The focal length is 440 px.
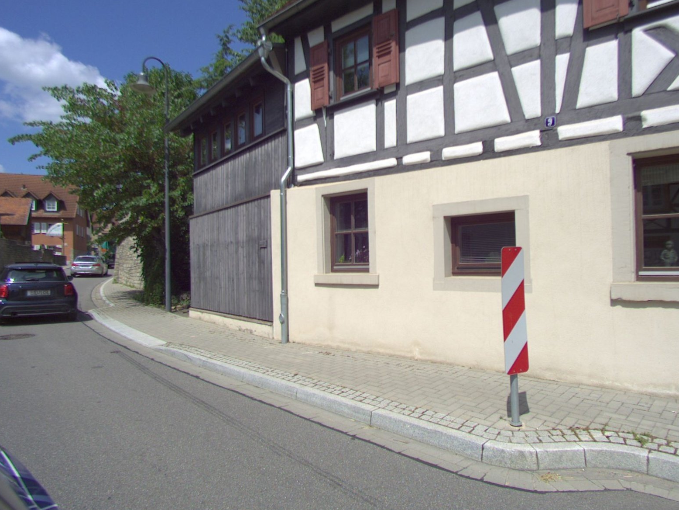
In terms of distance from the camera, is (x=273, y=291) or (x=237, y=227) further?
(x=237, y=227)

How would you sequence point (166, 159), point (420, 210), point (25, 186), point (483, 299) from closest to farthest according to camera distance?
point (483, 299)
point (420, 210)
point (166, 159)
point (25, 186)

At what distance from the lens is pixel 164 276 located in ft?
46.1

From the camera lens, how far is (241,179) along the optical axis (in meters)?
9.04

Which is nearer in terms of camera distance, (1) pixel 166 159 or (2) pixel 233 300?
(2) pixel 233 300

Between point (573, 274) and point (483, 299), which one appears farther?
point (483, 299)

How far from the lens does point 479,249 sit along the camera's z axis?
17.3ft

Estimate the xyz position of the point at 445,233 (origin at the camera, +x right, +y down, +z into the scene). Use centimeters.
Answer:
(133, -26, 538)

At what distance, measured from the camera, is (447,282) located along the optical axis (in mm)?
5321

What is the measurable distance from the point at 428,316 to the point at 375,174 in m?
2.17

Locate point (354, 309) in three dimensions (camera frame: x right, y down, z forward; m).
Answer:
(0.23, 0.77, 6.35)

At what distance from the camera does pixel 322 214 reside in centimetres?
685

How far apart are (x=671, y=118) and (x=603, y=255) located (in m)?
1.40

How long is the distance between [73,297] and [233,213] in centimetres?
480

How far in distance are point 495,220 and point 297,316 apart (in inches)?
139

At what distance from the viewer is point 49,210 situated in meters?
56.8

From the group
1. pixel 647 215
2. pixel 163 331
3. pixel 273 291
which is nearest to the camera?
pixel 647 215

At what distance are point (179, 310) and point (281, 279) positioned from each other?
7730 millimetres

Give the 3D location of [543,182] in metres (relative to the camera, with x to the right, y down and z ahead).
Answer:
(2.19, -0.75, 4.58)

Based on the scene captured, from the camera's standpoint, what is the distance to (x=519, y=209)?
186 inches

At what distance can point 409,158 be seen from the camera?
5958 mm

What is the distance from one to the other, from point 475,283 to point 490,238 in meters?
0.59

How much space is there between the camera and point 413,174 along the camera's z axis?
5.66 m
